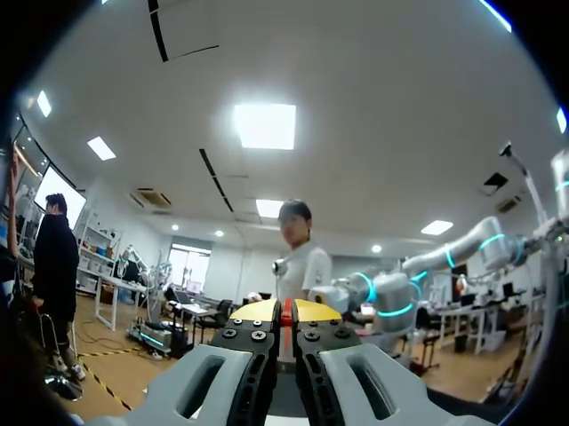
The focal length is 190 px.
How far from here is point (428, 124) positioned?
1.370 metres

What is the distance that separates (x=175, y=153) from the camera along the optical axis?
84.18 inches

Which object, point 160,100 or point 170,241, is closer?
point 160,100

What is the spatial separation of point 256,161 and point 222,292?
3.752 meters

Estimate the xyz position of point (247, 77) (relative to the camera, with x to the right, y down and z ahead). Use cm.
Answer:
(-35.0, -121.5, 125.1)

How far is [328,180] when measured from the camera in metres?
2.507

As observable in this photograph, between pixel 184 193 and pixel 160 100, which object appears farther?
pixel 184 193

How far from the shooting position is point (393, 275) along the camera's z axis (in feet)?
1.479

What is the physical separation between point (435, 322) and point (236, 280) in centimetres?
446.0

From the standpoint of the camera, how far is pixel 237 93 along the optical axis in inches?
55.20

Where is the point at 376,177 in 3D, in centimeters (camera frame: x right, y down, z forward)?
(118.3, -56.9, 230.0)

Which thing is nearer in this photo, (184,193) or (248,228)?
(184,193)

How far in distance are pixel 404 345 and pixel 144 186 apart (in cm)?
550.7

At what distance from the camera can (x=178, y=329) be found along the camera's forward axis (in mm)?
1882

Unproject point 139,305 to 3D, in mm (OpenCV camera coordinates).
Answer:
(-3480, 2021, 3003)

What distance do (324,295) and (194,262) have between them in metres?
5.266

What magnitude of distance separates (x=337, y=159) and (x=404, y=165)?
2.984ft

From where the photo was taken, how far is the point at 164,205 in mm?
3555

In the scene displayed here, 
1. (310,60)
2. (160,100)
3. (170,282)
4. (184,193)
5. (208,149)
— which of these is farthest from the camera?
(184,193)

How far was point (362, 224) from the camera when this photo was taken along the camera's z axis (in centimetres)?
360.2

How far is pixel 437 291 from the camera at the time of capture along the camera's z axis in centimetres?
361.4

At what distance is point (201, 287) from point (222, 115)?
4.498 m

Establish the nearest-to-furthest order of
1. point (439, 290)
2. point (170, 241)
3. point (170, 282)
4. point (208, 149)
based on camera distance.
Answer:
1. point (208, 149)
2. point (170, 282)
3. point (439, 290)
4. point (170, 241)
